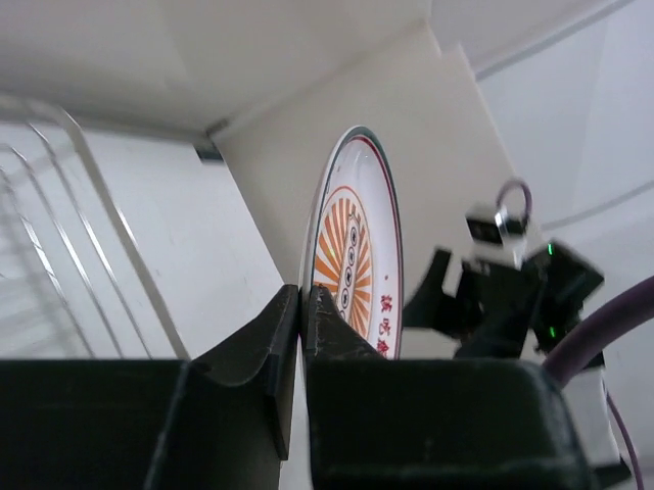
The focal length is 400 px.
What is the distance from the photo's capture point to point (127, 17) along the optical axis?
451mm

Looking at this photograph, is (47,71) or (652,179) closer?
(47,71)

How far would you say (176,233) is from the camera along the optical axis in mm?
636

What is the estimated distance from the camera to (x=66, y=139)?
0.506 metres

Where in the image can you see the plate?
(352,245)

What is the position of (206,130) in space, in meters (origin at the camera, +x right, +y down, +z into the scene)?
(-0.250, -0.265, 0.891)

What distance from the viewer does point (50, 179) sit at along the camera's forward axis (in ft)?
1.511

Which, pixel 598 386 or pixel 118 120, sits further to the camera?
pixel 118 120

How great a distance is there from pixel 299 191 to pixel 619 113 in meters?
0.908

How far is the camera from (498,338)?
1.296 ft

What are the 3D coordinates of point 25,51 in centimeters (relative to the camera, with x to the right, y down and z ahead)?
(-31.8, -21.3, 42.9)

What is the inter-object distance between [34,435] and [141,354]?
1.622ft

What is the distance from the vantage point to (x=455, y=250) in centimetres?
88.4

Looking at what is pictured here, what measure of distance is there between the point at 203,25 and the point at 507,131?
3.092 ft

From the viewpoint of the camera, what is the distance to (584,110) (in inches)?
43.51

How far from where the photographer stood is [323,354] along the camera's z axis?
0.083 metres

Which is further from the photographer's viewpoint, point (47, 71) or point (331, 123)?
point (331, 123)

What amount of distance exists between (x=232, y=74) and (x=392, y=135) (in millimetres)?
364
